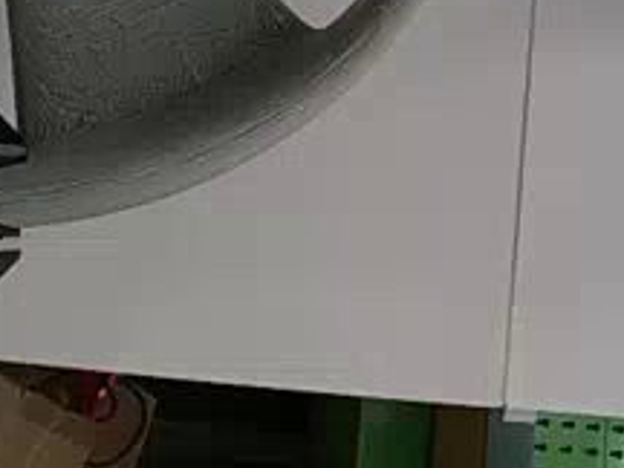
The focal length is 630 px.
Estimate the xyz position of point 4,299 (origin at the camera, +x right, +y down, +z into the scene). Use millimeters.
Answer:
(-192, 41, 380)

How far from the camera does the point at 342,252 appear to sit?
385 mm

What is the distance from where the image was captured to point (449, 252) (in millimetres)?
386

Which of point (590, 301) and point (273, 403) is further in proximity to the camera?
point (273, 403)

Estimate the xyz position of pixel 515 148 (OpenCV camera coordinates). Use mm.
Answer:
(123, -52, 386)

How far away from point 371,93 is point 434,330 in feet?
0.490

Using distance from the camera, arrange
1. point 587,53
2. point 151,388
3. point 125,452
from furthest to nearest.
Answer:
point 151,388 → point 125,452 → point 587,53

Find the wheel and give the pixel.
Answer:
[134, 33]

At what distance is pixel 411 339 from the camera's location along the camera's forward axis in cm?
38.7

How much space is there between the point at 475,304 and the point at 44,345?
0.870 feet

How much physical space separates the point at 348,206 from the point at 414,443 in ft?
0.788

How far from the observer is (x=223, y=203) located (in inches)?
15.05

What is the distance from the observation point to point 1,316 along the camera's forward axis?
38.0 centimetres

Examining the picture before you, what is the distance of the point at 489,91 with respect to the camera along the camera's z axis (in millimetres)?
384

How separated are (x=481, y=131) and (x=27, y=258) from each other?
0.955 ft

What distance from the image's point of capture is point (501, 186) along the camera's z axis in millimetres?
386

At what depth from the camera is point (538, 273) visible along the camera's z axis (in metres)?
0.388

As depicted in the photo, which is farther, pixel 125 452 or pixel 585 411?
pixel 125 452
